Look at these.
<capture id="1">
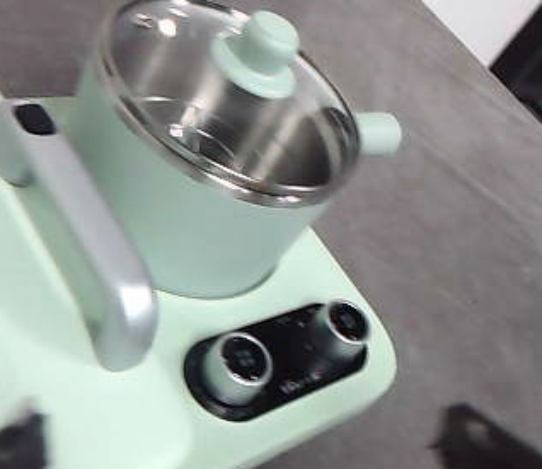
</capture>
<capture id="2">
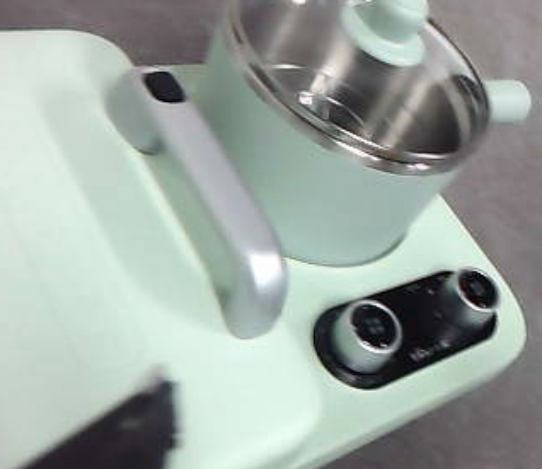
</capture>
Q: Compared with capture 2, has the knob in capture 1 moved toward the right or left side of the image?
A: left
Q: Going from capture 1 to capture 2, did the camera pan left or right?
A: left
